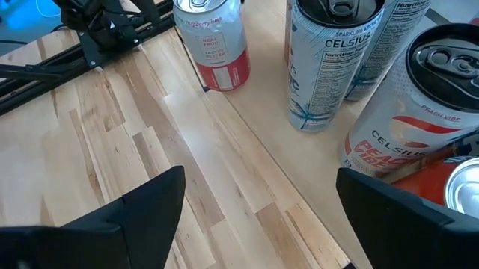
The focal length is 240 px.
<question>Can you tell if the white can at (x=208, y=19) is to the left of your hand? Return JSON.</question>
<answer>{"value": true}</answer>
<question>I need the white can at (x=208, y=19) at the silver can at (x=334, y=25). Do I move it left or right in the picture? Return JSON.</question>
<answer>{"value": "right"}</answer>
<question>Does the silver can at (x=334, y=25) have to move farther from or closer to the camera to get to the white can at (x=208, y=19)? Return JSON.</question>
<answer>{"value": "farther"}</answer>
